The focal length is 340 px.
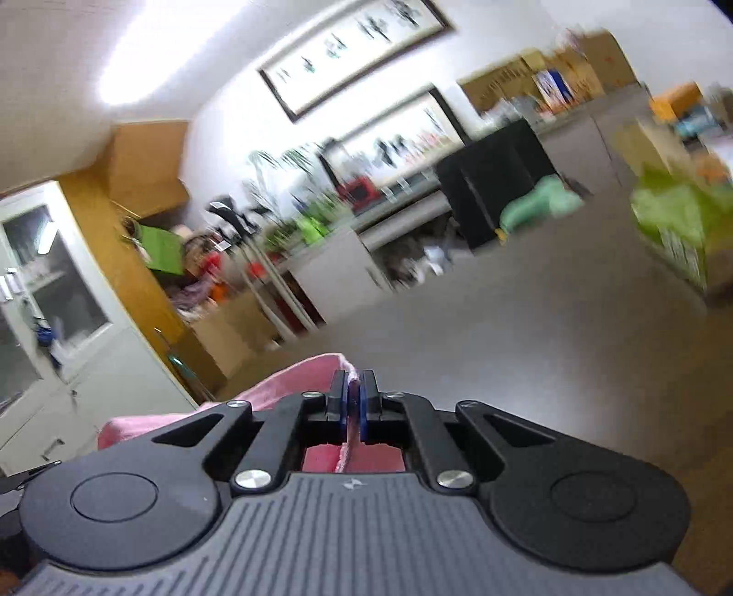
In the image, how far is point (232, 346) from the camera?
1.689 metres

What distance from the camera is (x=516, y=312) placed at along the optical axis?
32.2 centimetres

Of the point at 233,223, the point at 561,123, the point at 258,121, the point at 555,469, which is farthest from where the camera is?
the point at 258,121

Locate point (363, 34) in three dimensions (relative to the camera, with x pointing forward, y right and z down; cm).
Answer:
(161.3, 4.5, -162.7)

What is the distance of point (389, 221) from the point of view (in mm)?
1556

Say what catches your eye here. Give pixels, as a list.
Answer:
- pink towel (283, 381)

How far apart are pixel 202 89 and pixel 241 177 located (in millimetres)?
719

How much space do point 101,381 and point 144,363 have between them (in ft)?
0.709

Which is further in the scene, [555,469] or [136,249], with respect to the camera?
[136,249]

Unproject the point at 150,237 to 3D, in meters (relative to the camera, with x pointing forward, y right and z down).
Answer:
(1.922, -1.350, -0.419)

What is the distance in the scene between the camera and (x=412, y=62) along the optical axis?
165.0 cm

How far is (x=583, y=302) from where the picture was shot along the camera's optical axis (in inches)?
10.37

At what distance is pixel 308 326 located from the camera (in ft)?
5.337

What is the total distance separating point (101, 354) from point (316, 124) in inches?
69.22

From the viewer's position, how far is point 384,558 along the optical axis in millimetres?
42

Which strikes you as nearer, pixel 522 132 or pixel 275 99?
pixel 522 132

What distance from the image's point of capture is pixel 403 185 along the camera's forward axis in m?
1.722

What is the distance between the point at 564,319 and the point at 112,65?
6.406ft
